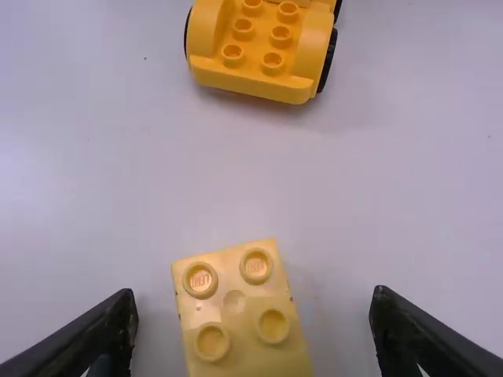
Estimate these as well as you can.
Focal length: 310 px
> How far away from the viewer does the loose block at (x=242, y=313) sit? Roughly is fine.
Approximately 3 inches.
